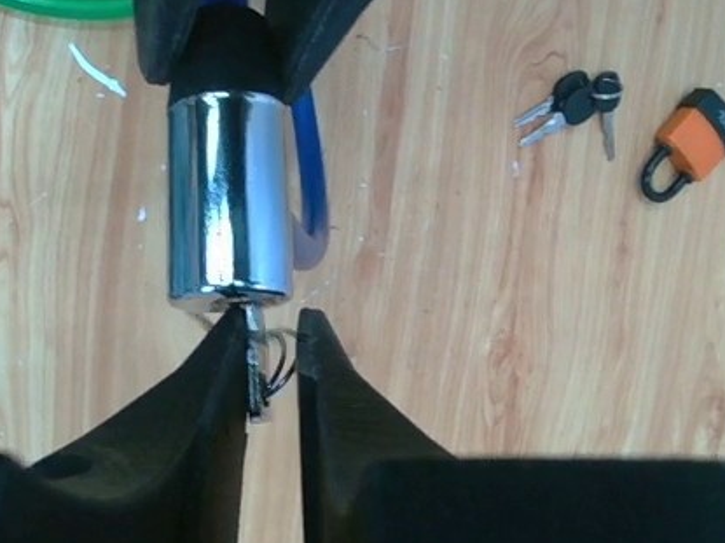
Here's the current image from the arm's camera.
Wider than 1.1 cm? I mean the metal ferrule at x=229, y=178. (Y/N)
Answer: Y
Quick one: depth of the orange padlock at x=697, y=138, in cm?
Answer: The camera is 46.2 cm from the orange padlock at x=697, y=138.
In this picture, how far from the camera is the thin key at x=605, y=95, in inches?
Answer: 17.4 in, roughly.
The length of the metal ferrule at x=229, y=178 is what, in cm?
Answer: Around 4.1 cm long.
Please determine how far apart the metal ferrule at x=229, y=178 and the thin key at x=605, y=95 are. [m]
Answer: Approximately 0.362 m.
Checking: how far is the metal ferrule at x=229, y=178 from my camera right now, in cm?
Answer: It's roughly 14.0 cm from the lens.
